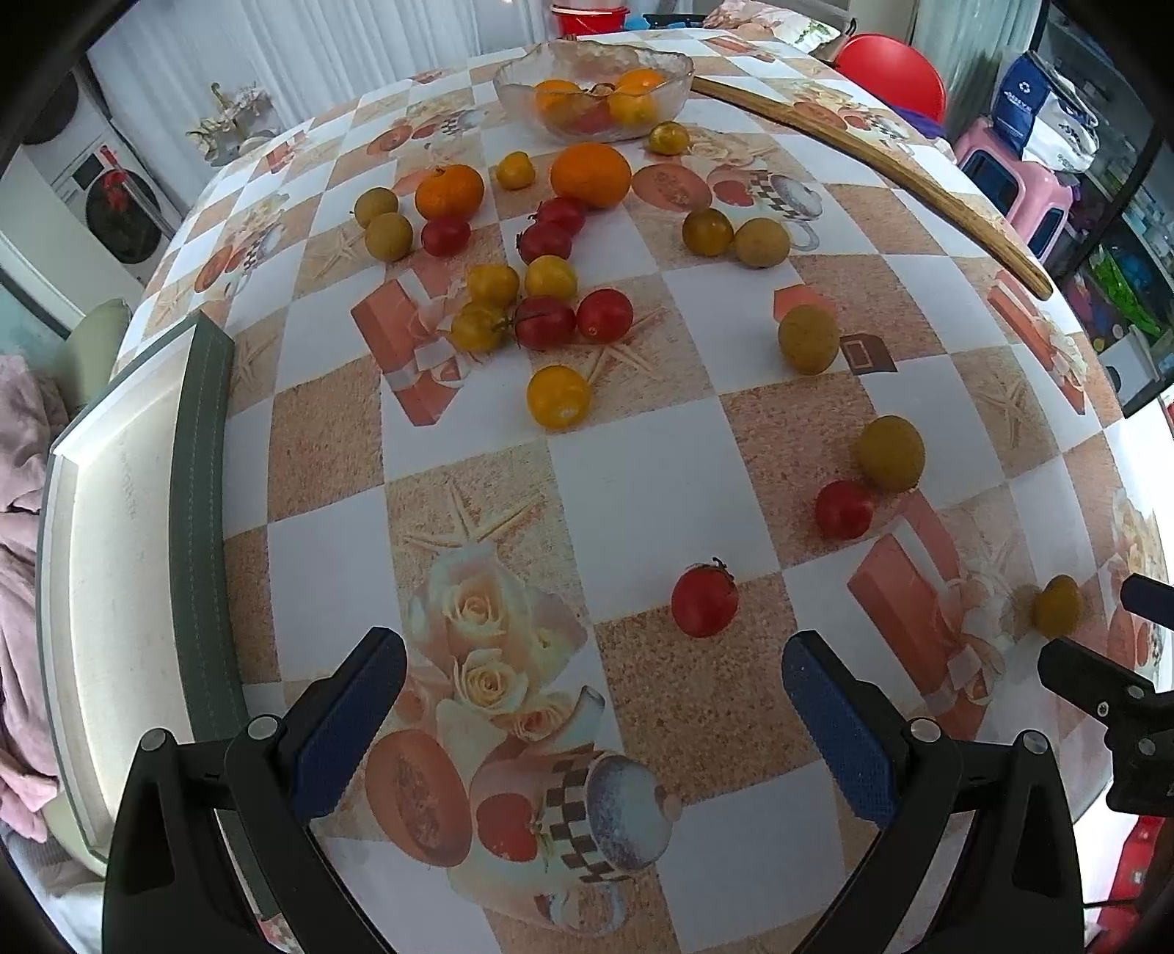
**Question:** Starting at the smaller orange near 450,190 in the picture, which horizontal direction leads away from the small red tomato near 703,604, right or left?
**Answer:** left

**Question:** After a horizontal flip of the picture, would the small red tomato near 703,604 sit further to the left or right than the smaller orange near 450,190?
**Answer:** left

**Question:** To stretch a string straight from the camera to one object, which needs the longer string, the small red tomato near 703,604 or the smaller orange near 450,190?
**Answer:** the smaller orange

